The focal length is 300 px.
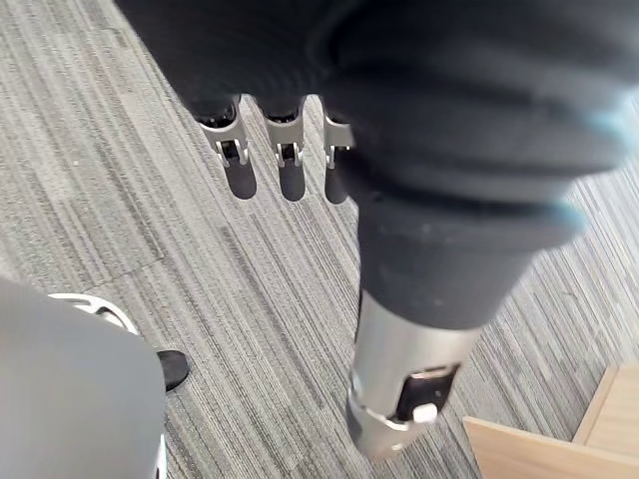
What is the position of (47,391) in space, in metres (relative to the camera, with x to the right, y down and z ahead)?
(-0.099, 0.051, 0.106)

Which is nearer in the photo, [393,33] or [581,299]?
[393,33]

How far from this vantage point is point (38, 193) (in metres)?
0.498

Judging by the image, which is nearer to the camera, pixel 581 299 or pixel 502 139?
pixel 502 139

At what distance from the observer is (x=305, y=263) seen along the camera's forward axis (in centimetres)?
69.8

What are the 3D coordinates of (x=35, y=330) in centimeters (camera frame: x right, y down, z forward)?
(-10.9, 3.1, 11.2)

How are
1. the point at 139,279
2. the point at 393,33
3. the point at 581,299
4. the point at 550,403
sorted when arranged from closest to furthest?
the point at 393,33
the point at 139,279
the point at 550,403
the point at 581,299

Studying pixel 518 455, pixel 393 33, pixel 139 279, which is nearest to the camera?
pixel 393 33

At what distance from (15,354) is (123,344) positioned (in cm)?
4.4

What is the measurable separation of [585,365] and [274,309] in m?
1.230

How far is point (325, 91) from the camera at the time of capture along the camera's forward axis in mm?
52

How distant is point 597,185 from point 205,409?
203.2 cm

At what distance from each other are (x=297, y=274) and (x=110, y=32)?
625mm

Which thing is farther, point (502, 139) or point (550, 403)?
point (550, 403)

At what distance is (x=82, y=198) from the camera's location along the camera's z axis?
20.69 inches

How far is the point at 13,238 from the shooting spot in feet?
1.540

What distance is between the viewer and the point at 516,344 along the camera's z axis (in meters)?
0.982

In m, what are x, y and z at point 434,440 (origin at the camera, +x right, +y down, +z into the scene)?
(0.262, 0.474, 0.749)

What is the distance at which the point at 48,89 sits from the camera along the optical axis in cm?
53.8

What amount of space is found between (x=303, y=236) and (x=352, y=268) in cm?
15.2

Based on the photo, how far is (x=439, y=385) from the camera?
72 millimetres

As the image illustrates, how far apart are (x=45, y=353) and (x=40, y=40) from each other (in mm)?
743

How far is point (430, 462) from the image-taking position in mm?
729
